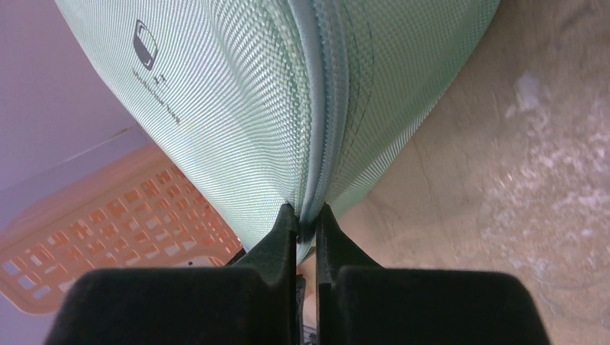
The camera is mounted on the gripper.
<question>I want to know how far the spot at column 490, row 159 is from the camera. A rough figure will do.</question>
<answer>Approximately 6 in.</answer>
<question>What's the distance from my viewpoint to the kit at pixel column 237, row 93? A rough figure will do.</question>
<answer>Depth: 5 in.</answer>
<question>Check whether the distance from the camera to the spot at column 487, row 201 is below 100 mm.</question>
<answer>No.</answer>
